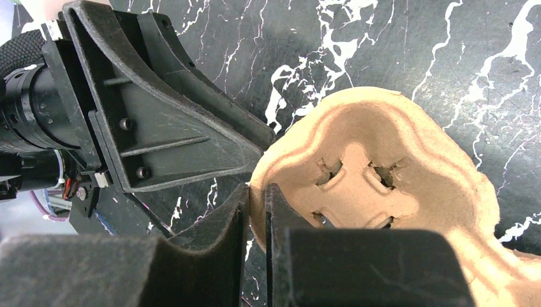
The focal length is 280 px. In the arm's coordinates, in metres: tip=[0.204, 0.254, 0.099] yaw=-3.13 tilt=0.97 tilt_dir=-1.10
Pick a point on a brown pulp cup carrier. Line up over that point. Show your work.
Brown pulp cup carrier: pixel (367, 166)
Spot straight below the gripper: (317, 174)
Error right in the picture ≈ 0.046 m
Error up in the picture ≈ 0.010 m
Picture right, in the arm's axes = (cos(yaw), sin(yaw)) = (cos(-3.13), sin(-3.13)) = (-1.000, -0.012)
Picture up, in the arm's axes = (-sin(yaw), cos(yaw)) = (0.012, -1.000)
Move = error right · picture right + error up · picture up = 0.046 · (-1.000, -0.012) + 0.010 · (0.012, -1.000) = (-0.046, -0.011) m
Goal = tip + move = (0.204, 0.254) + (-0.046, -0.011) = (0.158, 0.243) m
Distance to move = √((-0.046)² + (-0.011)²) = 0.047 m
Lined up before the move (within 0.02 m)? 0.047 ≥ 0.02, so no
